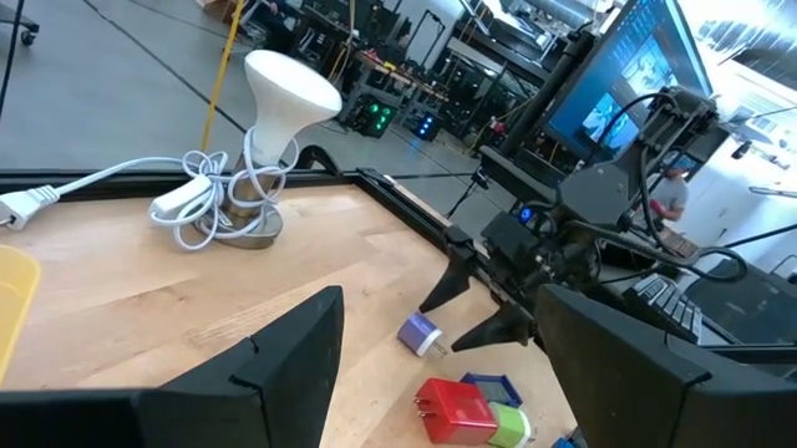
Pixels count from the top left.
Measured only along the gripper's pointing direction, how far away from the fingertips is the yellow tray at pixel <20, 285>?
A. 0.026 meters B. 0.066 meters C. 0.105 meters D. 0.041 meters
B. 0.066 meters
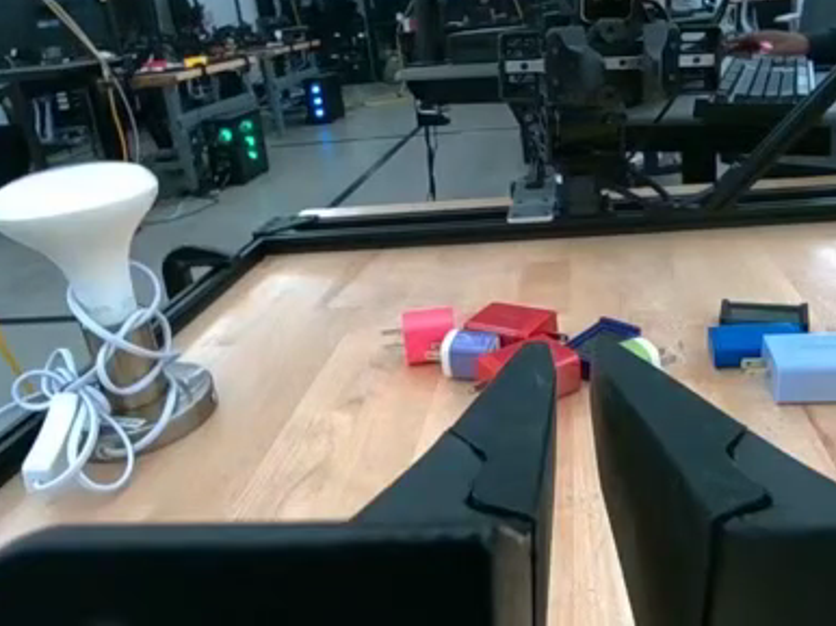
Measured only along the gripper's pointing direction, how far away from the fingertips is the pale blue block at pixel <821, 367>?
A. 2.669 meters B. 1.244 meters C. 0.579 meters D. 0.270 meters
D. 0.270 meters
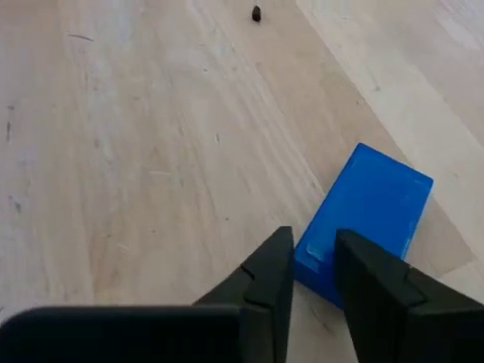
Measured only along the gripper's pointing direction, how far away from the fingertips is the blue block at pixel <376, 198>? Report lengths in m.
0.006 meters
